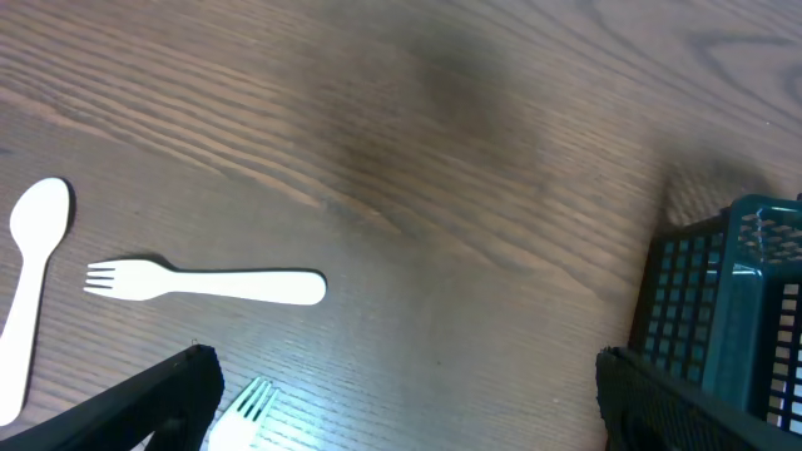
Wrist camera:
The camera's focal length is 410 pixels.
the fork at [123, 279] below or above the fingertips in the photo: Above.
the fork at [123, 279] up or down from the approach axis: Down.
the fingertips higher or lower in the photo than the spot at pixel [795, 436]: Higher.
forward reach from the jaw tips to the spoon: 17.8 cm.
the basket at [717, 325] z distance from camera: 23.9 cm.
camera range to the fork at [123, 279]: 27.4 cm.
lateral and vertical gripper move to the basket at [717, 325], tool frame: 18.7 cm to the right, 8.6 cm down.
